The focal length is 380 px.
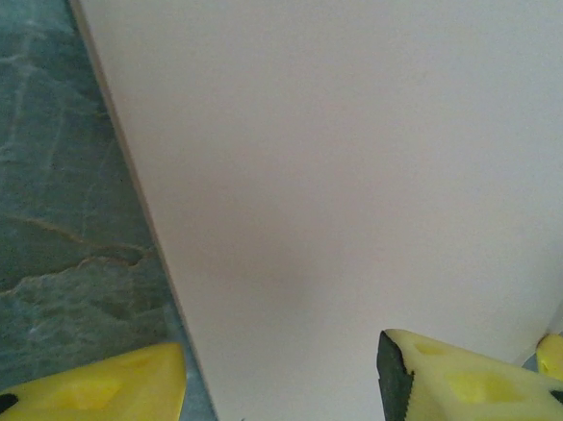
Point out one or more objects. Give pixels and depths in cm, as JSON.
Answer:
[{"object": "folder", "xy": [357, 171], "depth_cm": 11.5}]

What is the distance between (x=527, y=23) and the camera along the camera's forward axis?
0.137 m

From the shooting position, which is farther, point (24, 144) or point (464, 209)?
point (464, 209)

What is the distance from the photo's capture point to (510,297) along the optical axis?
0.638 feet

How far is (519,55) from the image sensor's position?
5.47 inches

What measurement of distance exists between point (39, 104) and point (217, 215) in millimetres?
45

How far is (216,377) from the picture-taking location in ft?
0.368

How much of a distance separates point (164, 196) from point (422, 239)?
97 mm

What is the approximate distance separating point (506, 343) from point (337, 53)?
0.191 m

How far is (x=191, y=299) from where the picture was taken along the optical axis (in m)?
0.101

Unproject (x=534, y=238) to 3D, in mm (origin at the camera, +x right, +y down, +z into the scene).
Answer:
(125, 14, 188)

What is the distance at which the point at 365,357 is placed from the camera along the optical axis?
14.5 centimetres

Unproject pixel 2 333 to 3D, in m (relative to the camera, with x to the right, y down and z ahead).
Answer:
(-0.060, 0.027, 0.080)

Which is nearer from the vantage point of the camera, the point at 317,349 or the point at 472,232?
the point at 317,349

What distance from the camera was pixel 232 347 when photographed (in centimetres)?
11.1

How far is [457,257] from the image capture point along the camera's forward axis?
157 millimetres

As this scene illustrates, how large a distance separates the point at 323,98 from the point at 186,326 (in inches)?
2.84

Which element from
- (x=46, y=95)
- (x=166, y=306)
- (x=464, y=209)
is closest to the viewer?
(x=46, y=95)
